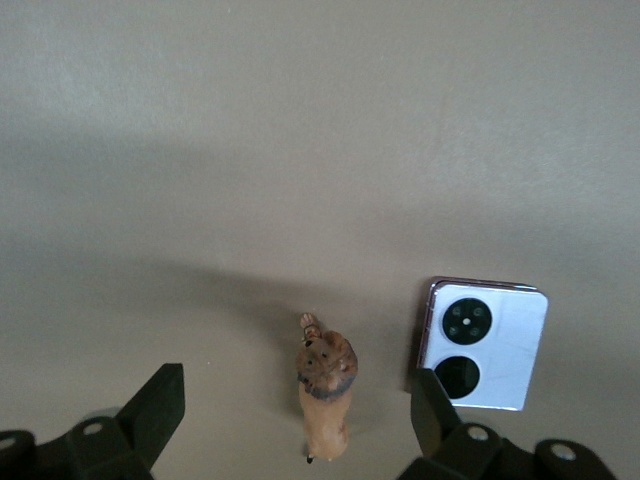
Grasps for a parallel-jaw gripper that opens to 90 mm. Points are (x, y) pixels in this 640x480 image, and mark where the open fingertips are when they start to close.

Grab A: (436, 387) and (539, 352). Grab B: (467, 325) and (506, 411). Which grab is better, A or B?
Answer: A

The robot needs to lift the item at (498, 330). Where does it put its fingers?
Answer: [[414, 371], [486, 265]]

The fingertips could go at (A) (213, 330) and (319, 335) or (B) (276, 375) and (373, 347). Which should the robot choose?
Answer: B

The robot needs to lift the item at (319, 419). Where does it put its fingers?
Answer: [[279, 391], [369, 392]]

